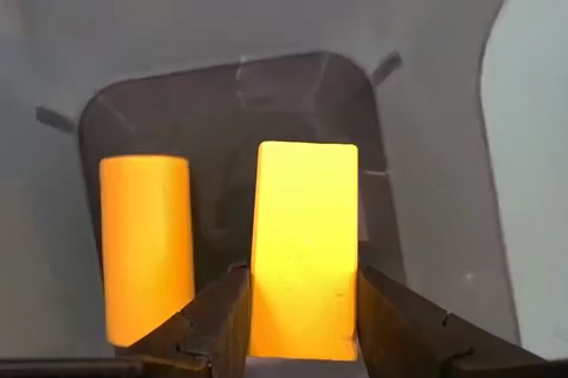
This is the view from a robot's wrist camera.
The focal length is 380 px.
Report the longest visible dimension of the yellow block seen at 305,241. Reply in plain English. The real-world length of the yellow block seen at 305,241 comes to approximately 5.7 centimeters.
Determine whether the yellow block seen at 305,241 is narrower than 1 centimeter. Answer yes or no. no
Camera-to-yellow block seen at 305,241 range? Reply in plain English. The estimated depth of the yellow block seen at 305,241 from the camera is 10.1 centimeters.
